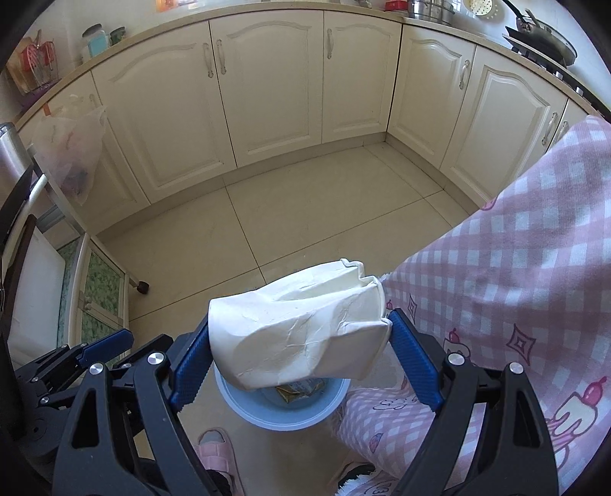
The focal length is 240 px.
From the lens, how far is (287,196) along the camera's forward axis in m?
0.98

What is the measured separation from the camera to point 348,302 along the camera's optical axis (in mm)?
104

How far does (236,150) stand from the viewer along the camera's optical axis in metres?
0.92

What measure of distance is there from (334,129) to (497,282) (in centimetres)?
110.7

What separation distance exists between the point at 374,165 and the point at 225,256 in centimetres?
83.4

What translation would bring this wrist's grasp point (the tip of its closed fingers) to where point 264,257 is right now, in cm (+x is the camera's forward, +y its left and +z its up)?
(67.9, 13.9, 0.4)

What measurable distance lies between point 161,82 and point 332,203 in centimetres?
81.7

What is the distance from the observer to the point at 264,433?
0.48 metres

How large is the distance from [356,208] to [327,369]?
0.89 meters

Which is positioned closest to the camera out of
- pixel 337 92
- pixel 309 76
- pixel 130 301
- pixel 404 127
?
pixel 130 301

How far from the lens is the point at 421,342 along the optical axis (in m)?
0.08

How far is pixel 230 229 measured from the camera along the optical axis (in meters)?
0.88

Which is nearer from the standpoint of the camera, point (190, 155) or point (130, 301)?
point (130, 301)

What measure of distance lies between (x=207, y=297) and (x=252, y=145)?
2.121 feet

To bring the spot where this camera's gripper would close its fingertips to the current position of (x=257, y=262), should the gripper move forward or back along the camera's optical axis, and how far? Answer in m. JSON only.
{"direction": "forward", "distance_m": 0.668}

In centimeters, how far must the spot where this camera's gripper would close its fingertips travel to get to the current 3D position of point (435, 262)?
14.2

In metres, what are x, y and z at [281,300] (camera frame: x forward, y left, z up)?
(0.109, 0.011, -0.025)

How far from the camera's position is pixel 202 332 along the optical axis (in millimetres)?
95

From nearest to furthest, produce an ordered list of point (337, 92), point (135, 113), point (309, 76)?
point (135, 113)
point (309, 76)
point (337, 92)

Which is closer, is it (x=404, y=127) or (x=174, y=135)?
(x=174, y=135)

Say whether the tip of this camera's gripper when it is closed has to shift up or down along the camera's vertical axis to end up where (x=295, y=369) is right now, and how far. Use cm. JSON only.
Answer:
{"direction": "down", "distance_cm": 1.8}

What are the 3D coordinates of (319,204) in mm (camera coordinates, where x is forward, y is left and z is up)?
(953, -60, 180)

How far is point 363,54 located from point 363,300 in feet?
3.64

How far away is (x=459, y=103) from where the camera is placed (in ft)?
2.23

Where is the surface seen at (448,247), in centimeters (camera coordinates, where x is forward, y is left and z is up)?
(18.2, -12.7, 0.1)

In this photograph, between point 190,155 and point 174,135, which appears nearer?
point 174,135

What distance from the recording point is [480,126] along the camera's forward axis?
0.65m
